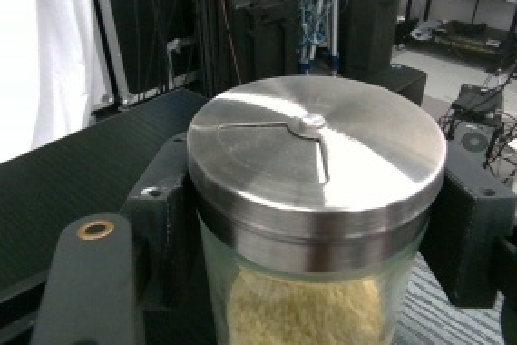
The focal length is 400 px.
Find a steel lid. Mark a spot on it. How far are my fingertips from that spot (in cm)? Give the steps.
Where the fingertips would meet: pixel (297, 158), depth ≈ 11.2 cm
Steel lid: pixel (318, 149), depth ≈ 7.8 cm
Ahead = object depth - fingertip depth = 7.8 - 11.2 = -3.4 cm
Right of the fingertips ≈ 0.1 cm
Down from the fingertips ≈ -0.4 cm
Straight-line distance = √(ahead² + right² + down²) = √((-3.4)² + 0.1² + (-0.4)²) = 3.4 cm
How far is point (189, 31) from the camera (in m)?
2.023
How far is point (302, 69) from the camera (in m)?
2.307
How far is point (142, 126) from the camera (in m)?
0.272
